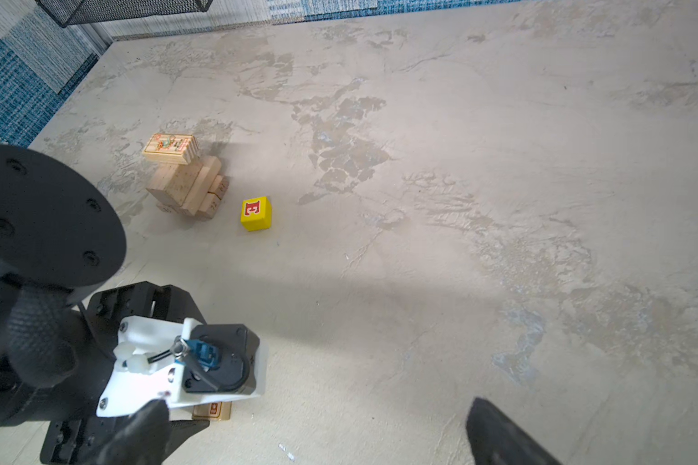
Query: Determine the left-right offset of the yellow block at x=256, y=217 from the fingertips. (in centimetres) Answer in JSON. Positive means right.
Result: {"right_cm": -6.5}
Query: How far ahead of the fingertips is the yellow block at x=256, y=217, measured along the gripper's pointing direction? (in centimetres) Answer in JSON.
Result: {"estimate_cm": 25.3}
